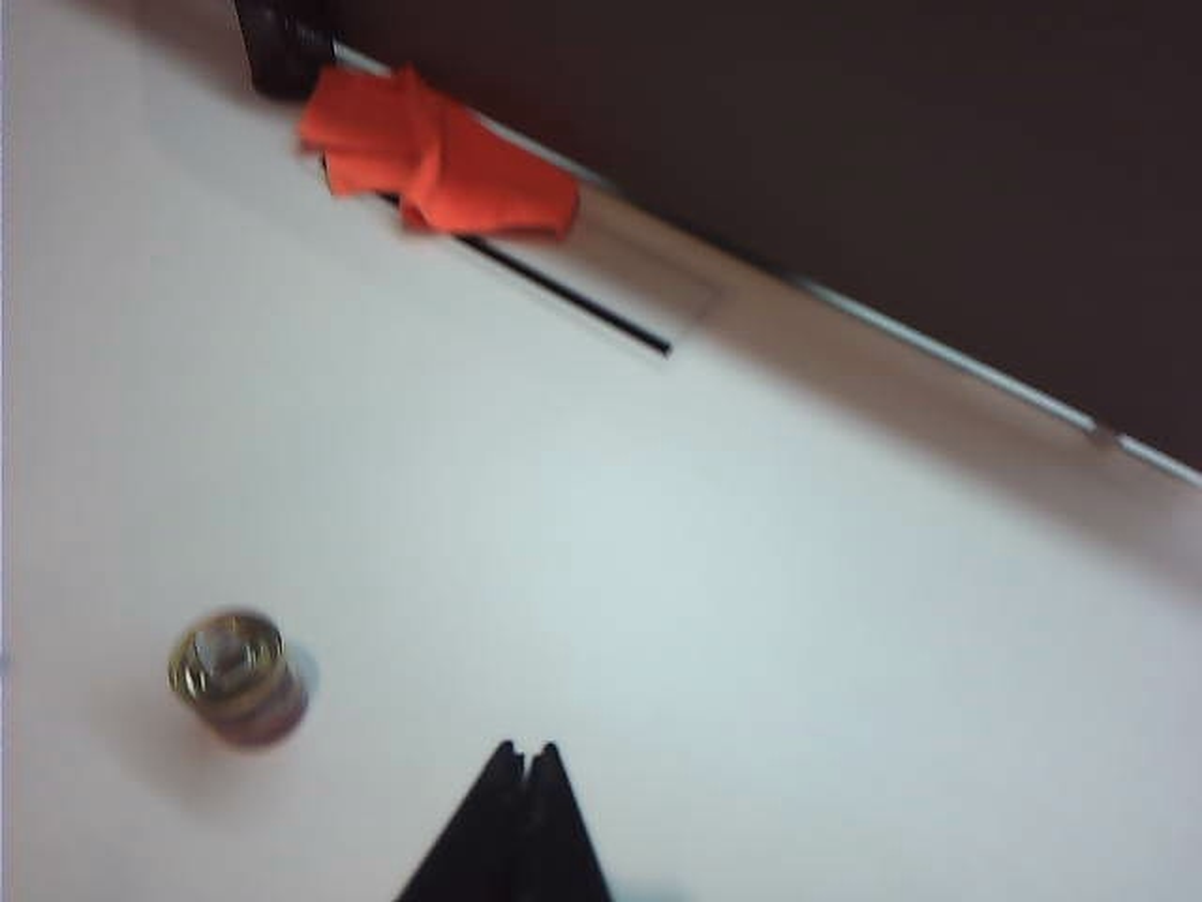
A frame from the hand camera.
The real-world length of the can near (231, 671) comes to approximately 7.9 cm.
From the viewpoint of this photo, the orange cloth near (395, 136) is 79.0 cm away.
Looking through the camera, the can near (231, 671) is about 42.7 cm away.
